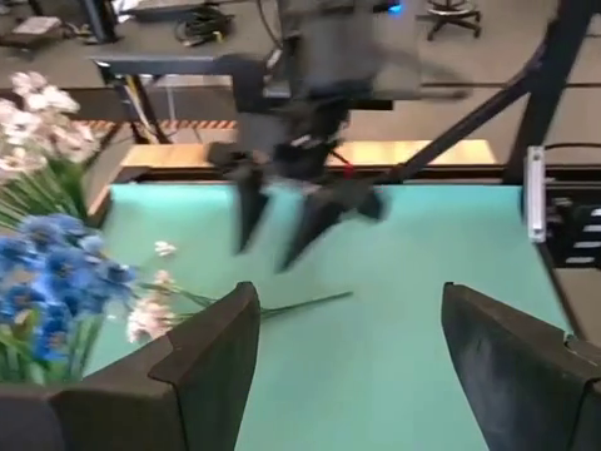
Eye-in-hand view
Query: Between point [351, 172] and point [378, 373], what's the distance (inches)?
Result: 15.0 inches
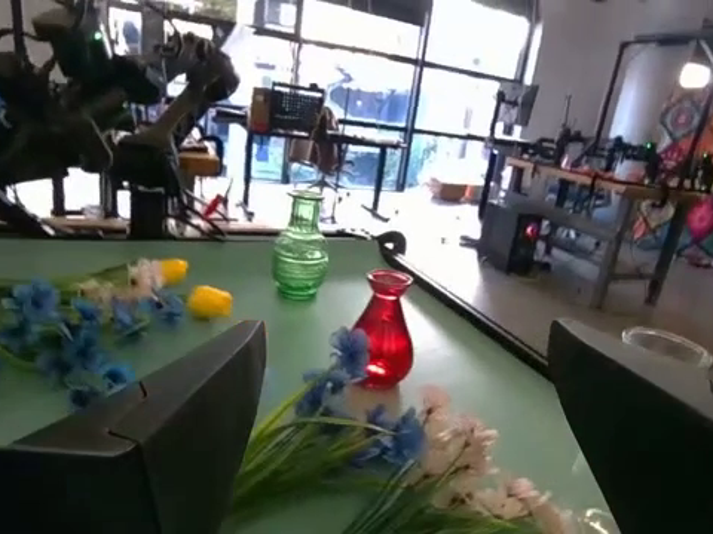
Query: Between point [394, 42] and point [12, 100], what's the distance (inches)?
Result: 168.5 inches
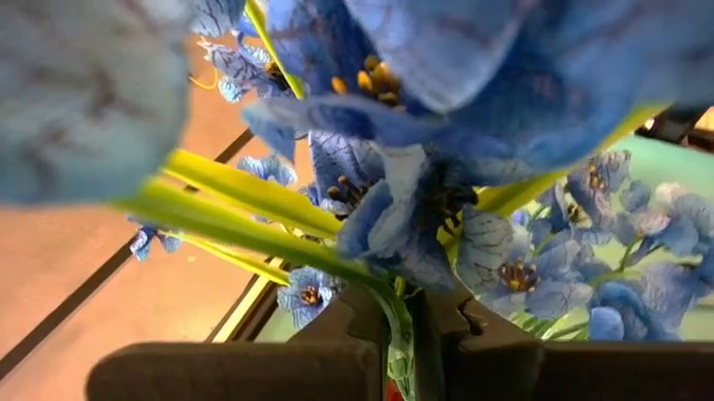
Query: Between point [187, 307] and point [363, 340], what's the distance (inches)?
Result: 58.6 inches
